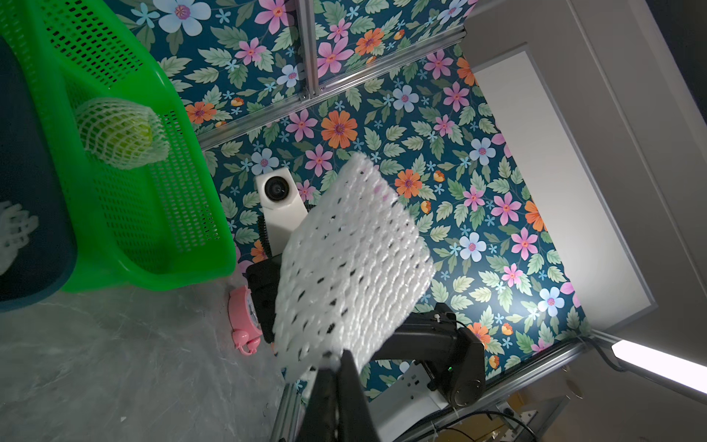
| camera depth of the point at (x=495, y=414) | 0.779 meters |
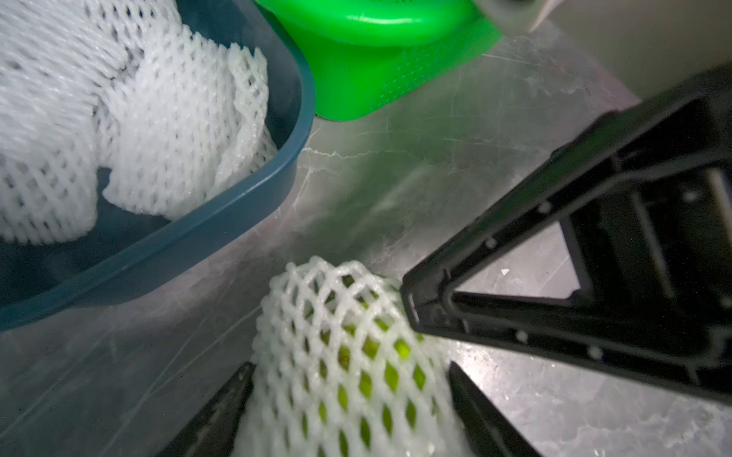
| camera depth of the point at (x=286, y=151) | 0.104 meters |
